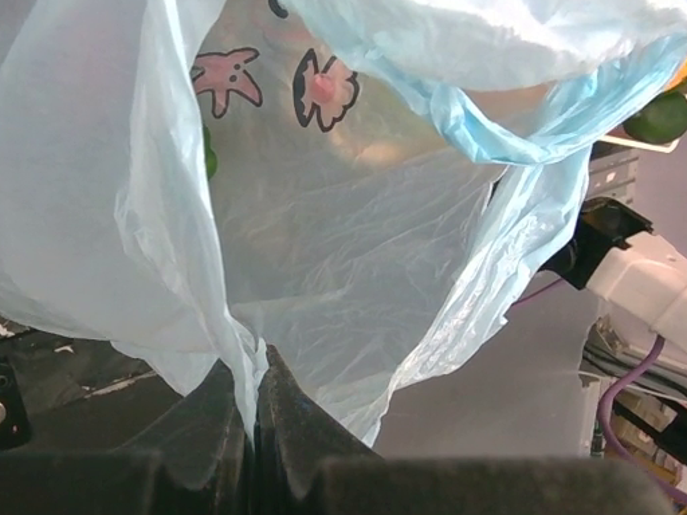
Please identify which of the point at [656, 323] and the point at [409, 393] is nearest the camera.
The point at [656, 323].

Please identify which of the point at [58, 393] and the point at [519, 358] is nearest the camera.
The point at [58, 393].

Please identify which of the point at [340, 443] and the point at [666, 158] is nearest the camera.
The point at [340, 443].

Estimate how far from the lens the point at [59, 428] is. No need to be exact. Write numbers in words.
Forty-one centimetres.

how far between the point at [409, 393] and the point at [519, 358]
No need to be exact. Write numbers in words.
Twenty centimetres.

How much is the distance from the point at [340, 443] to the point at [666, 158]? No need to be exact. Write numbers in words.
Eighty-four centimetres.

